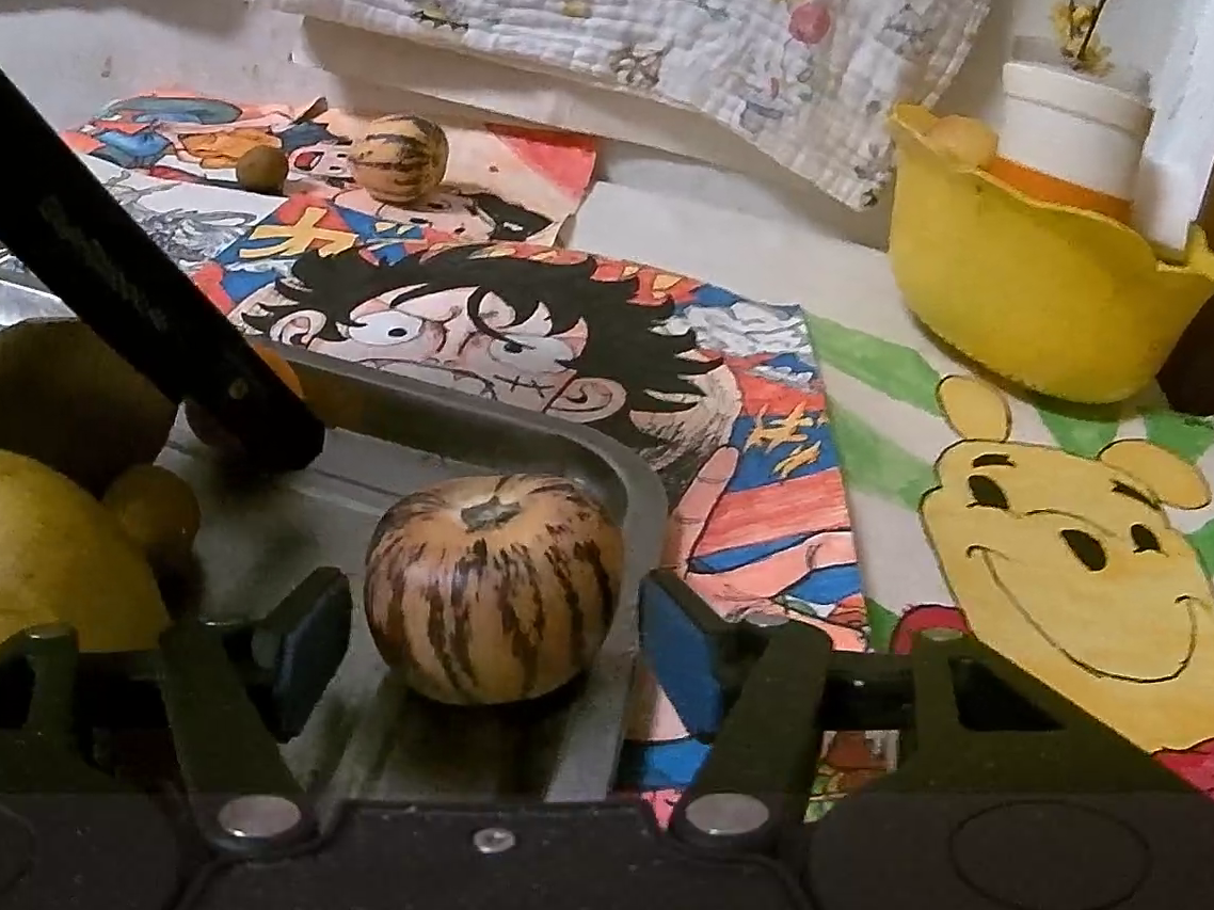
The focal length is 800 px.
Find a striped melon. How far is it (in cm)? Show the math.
Pixel: (494, 580)
Endpoints: (366, 589), (619, 589)
Apparent size = 619 − 366 = 253 px
Real size ≈ 4.3 cm
Depth = focal length × real size ÷ apparent size = 800 × 4.3 ÷ 253 = 13.6 cm
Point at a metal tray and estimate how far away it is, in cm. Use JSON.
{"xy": [399, 435], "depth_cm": 25.0}
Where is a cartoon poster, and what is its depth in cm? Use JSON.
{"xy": [512, 186], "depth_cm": 48.3}
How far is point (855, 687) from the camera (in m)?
0.08
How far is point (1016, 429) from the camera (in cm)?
30.6
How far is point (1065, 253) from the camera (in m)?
0.27
